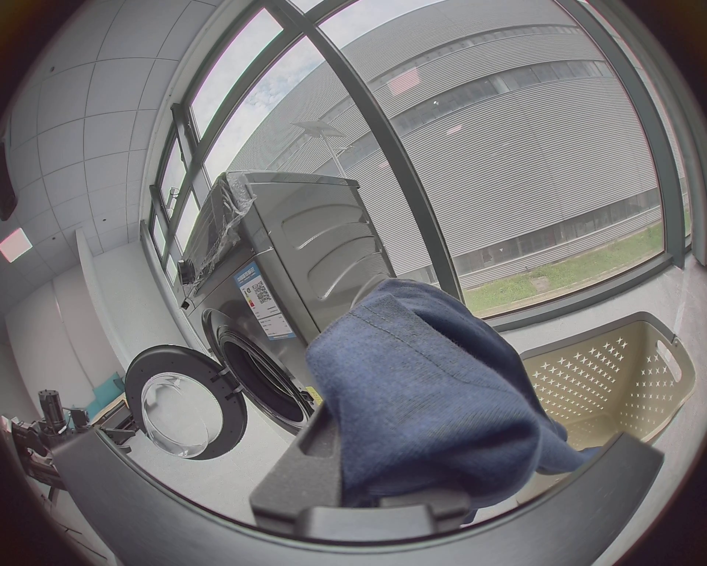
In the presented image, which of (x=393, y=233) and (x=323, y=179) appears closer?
(x=323, y=179)

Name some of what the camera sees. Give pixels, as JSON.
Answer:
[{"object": "blue garment", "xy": [427, 397]}]

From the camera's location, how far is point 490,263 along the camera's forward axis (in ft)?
2.535

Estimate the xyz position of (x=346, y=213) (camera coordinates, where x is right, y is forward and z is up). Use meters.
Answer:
(-0.017, 0.415, 0.153)

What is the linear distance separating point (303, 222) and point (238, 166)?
4.567 ft

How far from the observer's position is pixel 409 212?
2.635 ft

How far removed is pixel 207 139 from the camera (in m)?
1.155

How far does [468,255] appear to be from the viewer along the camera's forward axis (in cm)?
80.7

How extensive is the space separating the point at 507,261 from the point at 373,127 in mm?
825

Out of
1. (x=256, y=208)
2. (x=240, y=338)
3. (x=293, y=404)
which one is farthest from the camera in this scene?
(x=293, y=404)

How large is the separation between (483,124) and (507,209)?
0.382 metres

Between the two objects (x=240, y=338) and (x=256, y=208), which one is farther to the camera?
(x=240, y=338)

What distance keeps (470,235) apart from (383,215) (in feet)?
1.347

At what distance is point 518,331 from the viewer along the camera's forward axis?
711 millimetres

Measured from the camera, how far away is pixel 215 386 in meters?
0.477

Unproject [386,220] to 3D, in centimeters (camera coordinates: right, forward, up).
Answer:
(15.1, 87.3, 29.1)

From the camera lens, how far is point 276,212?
9.82 inches

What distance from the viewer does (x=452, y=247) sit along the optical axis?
82.5cm
